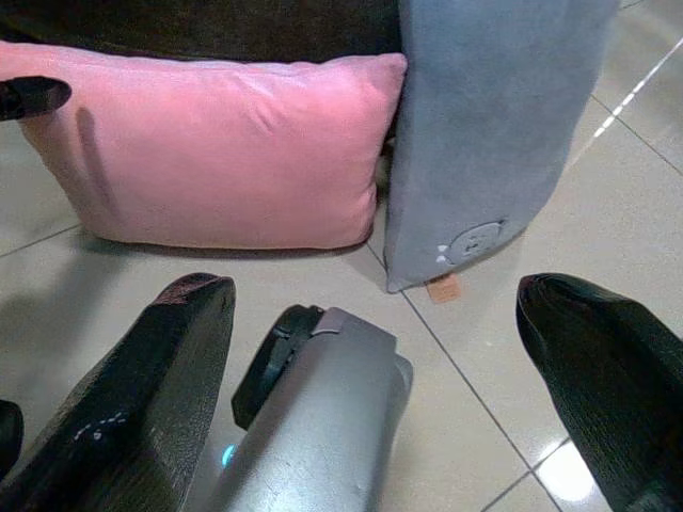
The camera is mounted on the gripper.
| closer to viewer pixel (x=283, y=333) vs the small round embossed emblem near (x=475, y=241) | Pixel (x=283, y=333). |
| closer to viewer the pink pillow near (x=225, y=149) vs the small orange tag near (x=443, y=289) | The pink pillow. |
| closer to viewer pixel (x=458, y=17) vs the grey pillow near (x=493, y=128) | Pixel (x=458, y=17). |
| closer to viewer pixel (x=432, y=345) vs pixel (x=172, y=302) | Pixel (x=172, y=302). |
